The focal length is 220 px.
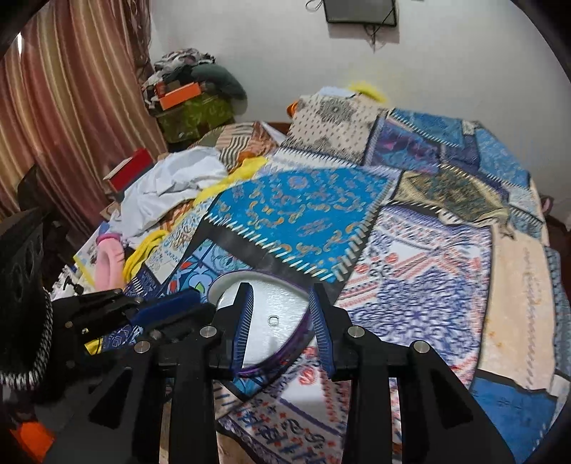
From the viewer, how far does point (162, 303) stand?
13.6 centimetres

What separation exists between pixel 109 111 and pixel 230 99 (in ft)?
3.252

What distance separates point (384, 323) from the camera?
0.157m

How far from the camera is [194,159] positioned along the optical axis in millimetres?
847

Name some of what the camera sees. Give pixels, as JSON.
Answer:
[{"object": "small plain silver ring", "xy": [274, 320]}]

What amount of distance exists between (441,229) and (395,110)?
0.518 metres

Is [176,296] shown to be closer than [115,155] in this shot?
Yes

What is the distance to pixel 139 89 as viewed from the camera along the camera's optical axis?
1.193 m

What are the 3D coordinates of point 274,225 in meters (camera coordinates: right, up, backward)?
(-0.005, 0.013, -0.285)

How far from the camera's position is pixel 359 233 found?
0.255 meters

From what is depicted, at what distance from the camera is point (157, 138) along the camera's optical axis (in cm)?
145.8

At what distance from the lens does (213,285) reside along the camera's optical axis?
211 millimetres

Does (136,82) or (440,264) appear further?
(136,82)

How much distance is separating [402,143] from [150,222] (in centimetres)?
76.3

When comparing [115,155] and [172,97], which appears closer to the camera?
[172,97]

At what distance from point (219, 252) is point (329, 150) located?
37.3 centimetres

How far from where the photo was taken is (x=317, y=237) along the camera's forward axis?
0.270 meters

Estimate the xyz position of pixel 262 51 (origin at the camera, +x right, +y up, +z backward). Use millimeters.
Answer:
(-107, 1259, -1114)
